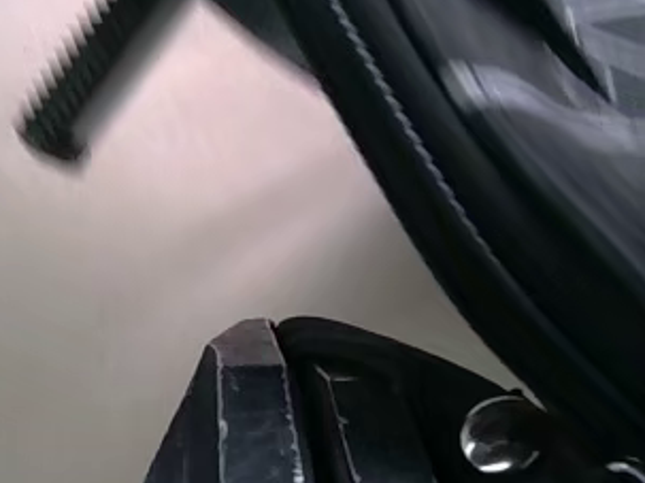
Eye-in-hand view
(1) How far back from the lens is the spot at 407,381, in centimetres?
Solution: 7.6 centimetres
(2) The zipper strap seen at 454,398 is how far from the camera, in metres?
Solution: 0.074 metres
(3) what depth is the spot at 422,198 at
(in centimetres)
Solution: 6.8 centimetres
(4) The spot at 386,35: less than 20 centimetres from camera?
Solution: Yes
